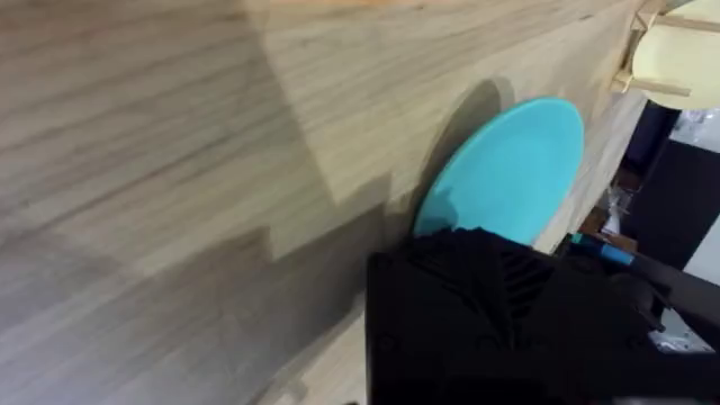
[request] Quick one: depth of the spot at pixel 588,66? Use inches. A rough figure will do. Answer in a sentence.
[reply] The camera is separated from the spot at pixel 588,66 by 13 inches.
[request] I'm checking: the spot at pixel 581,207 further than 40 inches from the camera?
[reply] No.
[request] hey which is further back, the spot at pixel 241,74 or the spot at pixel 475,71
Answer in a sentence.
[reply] Comparing the spot at pixel 241,74 with the spot at pixel 475,71, the object at greater depth is the spot at pixel 475,71.
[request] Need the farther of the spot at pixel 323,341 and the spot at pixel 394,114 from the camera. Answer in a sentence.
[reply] Of the spot at pixel 323,341 and the spot at pixel 394,114, the camera is farther from the spot at pixel 323,341.
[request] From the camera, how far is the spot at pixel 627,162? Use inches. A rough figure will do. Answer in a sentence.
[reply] From the viewpoint of this photo, the spot at pixel 627,162 is 53 inches away.
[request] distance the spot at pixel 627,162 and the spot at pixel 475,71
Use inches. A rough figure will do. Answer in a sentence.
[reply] The vector from the spot at pixel 627,162 to the spot at pixel 475,71 has a length of 56 inches.
